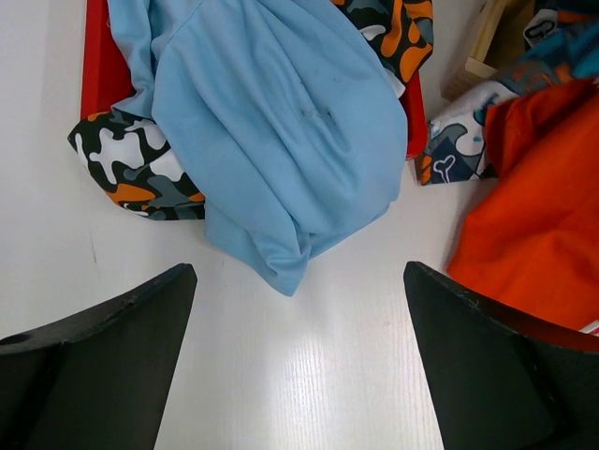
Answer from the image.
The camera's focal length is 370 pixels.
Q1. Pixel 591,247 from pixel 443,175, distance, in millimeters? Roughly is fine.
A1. About 144 mm

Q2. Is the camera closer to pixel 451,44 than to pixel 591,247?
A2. No

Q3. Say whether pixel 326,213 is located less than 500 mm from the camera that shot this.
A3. Yes

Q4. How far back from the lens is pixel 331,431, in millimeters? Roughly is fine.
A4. About 333 mm

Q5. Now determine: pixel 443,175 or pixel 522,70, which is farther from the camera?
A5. Pixel 443,175

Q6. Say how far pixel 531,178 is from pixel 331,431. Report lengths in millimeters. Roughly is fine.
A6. About 298 mm

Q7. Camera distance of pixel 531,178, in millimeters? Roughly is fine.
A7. About 333 mm

